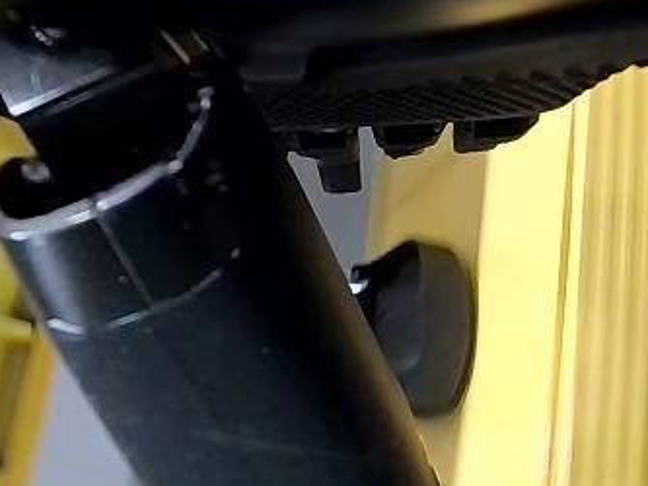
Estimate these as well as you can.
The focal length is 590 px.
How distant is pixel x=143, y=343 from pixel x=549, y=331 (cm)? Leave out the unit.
28.6
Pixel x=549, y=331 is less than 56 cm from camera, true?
yes
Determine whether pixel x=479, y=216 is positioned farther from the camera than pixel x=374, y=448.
yes
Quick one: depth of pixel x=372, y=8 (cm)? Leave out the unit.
5.6
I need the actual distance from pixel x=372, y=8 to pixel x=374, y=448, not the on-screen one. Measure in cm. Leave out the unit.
5.0
